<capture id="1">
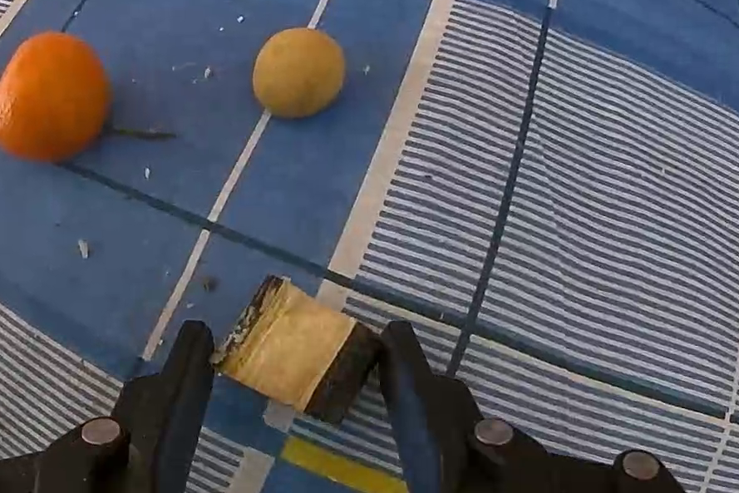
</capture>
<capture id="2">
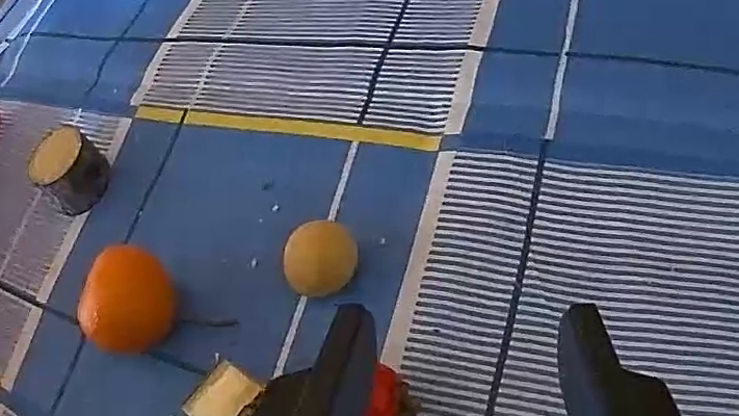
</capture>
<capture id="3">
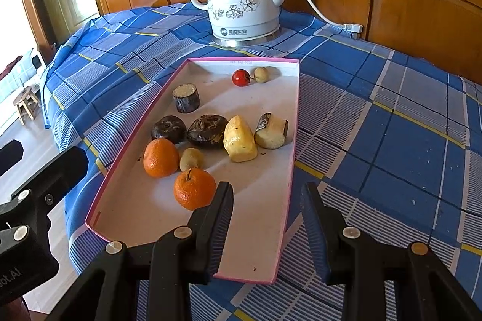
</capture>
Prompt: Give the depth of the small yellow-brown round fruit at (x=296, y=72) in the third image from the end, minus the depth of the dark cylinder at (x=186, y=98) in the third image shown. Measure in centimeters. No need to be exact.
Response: -15 cm

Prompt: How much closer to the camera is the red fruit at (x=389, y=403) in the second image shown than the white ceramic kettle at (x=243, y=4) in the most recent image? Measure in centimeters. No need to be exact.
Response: 21 cm

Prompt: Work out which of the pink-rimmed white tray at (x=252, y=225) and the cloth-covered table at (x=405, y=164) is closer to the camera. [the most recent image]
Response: The pink-rimmed white tray

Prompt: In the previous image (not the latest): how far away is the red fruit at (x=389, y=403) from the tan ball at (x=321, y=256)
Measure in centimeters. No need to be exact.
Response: 6 cm

